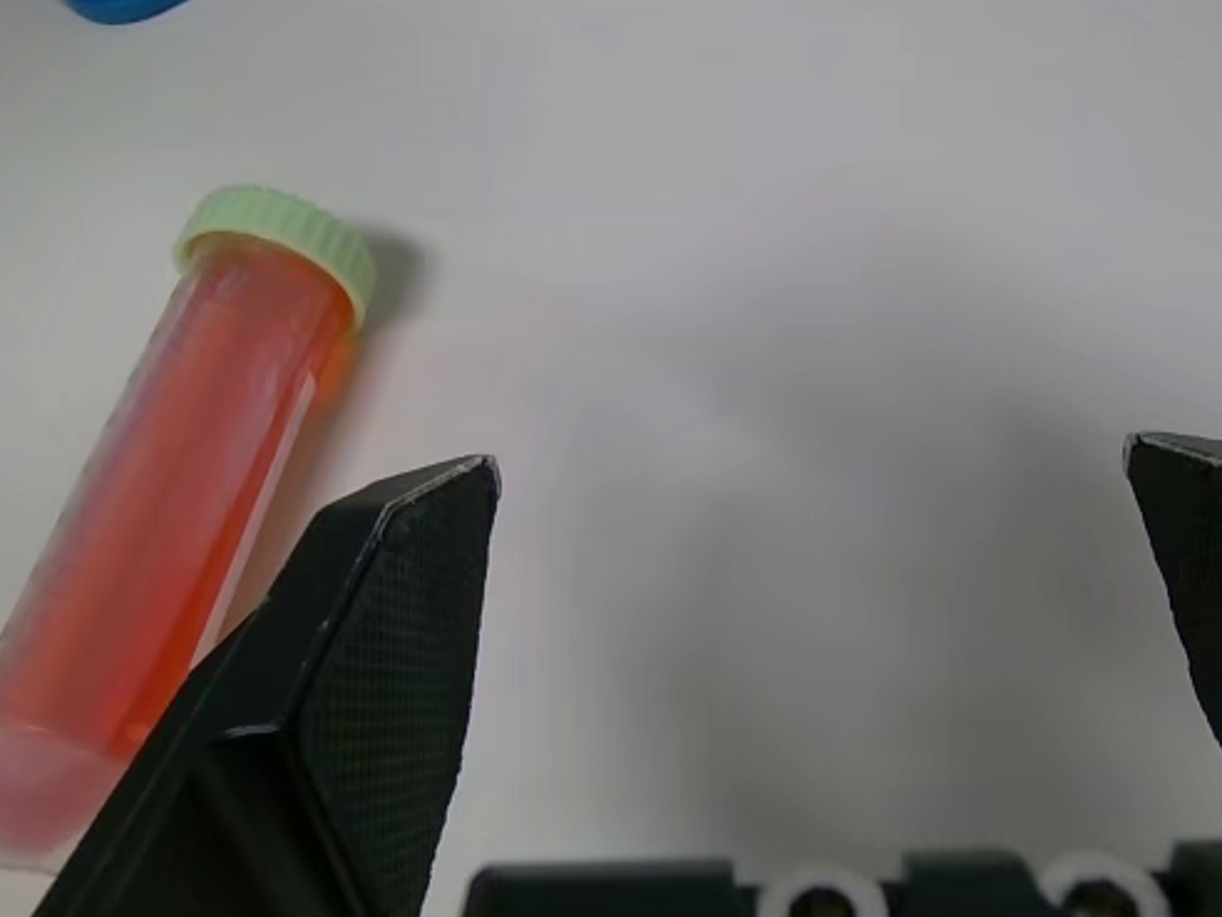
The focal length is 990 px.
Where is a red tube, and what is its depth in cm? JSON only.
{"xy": [165, 498], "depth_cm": 15.4}
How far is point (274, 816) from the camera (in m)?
0.06
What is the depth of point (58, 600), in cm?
14.7
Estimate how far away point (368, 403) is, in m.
0.18
